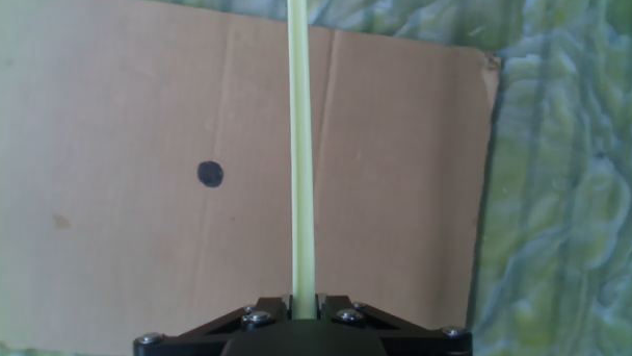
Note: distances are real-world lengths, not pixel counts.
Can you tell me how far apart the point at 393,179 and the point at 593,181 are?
0.18 metres

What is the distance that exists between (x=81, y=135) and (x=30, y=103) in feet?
0.15

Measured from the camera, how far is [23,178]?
373 millimetres

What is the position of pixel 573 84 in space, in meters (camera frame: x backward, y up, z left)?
(-0.418, 0.082, -0.227)

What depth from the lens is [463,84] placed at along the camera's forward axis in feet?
1.32

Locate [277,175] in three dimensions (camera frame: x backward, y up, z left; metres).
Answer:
(-0.390, 0.002, 0.032)

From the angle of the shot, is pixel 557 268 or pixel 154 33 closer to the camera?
pixel 154 33

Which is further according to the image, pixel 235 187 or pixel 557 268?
pixel 557 268

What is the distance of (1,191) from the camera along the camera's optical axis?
37.2 centimetres

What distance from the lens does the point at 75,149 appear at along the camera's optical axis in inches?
14.79

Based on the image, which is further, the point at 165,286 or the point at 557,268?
the point at 557,268

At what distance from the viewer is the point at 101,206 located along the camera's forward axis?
0.38 metres

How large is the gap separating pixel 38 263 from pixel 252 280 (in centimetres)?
17.0

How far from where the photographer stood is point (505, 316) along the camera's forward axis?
0.42 metres

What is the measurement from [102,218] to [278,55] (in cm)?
19.4

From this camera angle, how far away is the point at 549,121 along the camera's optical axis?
0.42 m

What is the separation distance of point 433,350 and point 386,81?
0.30 m

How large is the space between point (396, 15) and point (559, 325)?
30.8 centimetres

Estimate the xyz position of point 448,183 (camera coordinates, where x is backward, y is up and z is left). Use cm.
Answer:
(-40.6, -0.5, -11.4)

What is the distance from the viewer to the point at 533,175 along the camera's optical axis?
41.6 centimetres

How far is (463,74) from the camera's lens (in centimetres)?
40.3
